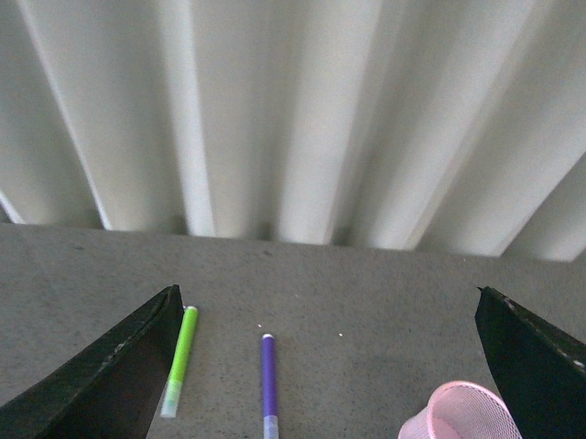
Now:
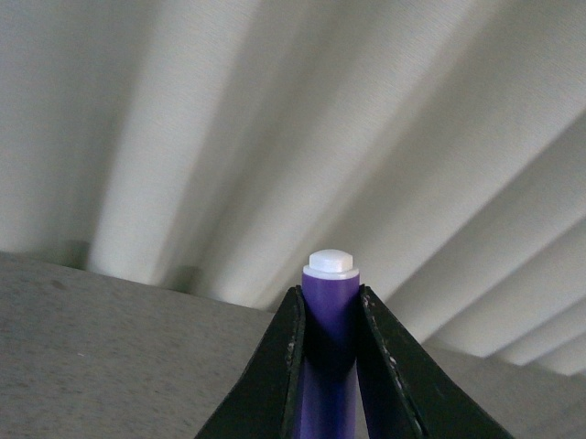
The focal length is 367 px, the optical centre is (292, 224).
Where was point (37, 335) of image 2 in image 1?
[267, 286]
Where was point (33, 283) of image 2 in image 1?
[253, 254]
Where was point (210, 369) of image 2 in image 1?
[381, 297]
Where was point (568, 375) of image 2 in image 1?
out of view
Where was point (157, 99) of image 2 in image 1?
[313, 115]
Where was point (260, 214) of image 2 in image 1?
[397, 175]
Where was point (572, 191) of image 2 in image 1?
out of view
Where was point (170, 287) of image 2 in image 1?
[337, 244]
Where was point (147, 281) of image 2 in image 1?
[321, 242]
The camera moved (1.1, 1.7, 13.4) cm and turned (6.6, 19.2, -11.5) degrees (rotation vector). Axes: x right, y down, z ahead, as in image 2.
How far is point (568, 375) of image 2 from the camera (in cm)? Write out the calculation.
In image 1: out of view, so can't triangulate
Depth ~ 73.5 cm
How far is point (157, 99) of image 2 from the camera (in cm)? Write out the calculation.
In image 1: (313, 115)
Lens distortion: small
With the camera's turn undone = (313, 115) rotated by (-6.6, -19.2, 11.5) degrees = (207, 151)
Disparity in y = 151 - 99 = 52 px
Pixels from centre = 151 - 224 = -73 px
Depth = (focal length * move down - pixels from centre * move ahead) / disparity = (367 * 1.7 - (-73) * 13.4) / 52 = (623.9 - (-978.2)) / 52 = 1602.1 / 52 = 30.8 cm
